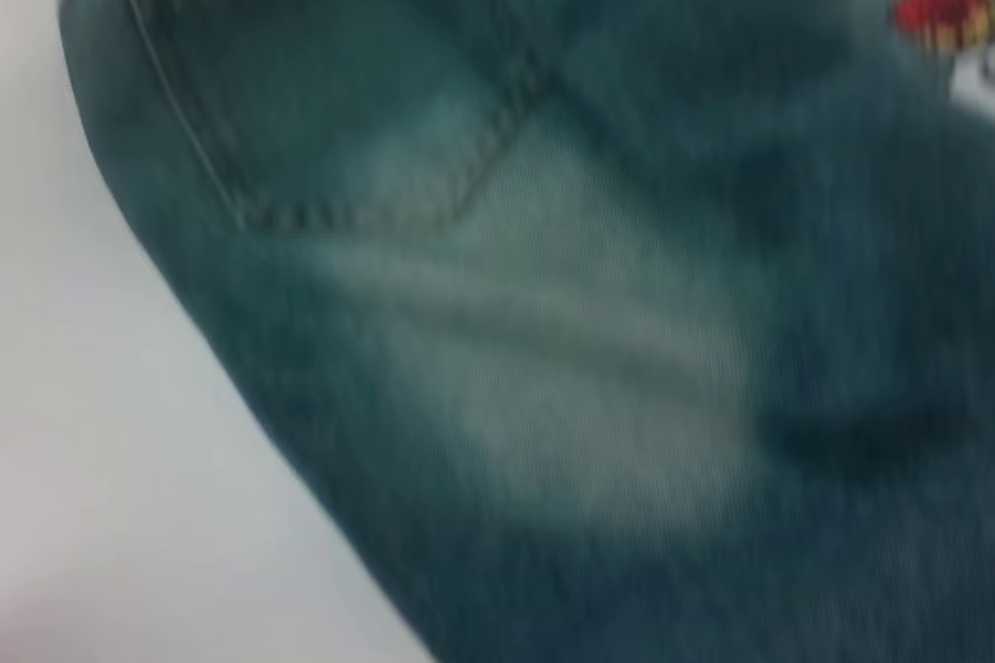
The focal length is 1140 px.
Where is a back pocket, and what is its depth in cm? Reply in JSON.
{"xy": [351, 83], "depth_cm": 36.6}
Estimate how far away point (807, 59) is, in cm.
31.3
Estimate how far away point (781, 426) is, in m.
0.271
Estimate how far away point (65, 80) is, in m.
0.422
